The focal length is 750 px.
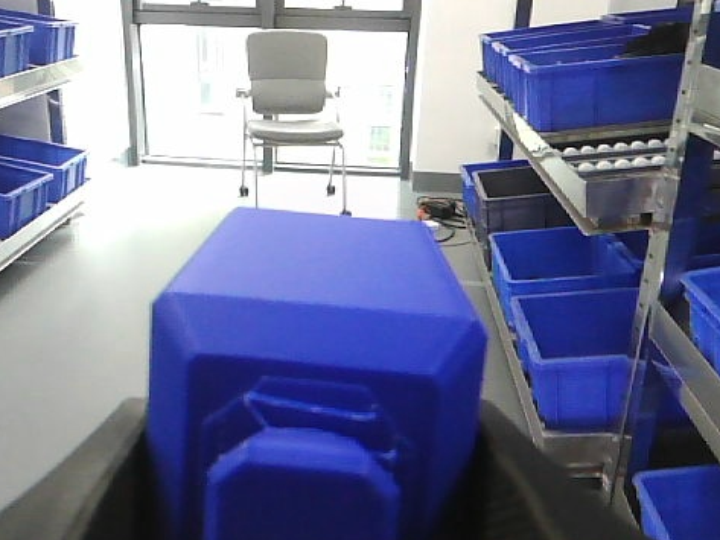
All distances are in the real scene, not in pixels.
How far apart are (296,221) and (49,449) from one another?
188.4 centimetres

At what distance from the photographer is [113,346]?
7.608 feet

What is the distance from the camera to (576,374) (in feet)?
5.207

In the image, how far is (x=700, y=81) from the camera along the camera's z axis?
1.219 meters

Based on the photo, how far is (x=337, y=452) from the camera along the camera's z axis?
0.290 feet

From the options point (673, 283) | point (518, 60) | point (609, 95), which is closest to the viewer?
point (673, 283)

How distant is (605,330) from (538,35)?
3.969 feet

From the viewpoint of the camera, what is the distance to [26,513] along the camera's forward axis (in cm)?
8.1

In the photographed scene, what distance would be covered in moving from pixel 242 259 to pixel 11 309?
2698mm

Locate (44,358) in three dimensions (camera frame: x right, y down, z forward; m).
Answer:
(-0.952, 0.268, 2.223)

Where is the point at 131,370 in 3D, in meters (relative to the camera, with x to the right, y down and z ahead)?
(-0.675, 0.298, 2.187)

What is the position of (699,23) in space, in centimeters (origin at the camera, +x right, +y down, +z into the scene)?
(53.7, -39.3, 123.9)

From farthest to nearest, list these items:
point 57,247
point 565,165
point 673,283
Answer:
point 57,247 → point 565,165 → point 673,283

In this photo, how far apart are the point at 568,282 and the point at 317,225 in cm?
193.0

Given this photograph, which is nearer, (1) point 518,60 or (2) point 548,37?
(1) point 518,60

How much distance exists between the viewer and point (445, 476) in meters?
0.100

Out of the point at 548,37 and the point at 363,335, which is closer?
the point at 363,335

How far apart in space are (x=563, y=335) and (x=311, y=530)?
1.894m

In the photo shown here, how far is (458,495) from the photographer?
103 millimetres

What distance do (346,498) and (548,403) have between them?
5.248 ft

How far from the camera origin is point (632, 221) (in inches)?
56.30

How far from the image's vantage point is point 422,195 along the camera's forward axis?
14.019 feet

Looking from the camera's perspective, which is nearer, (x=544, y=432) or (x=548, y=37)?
(x=544, y=432)
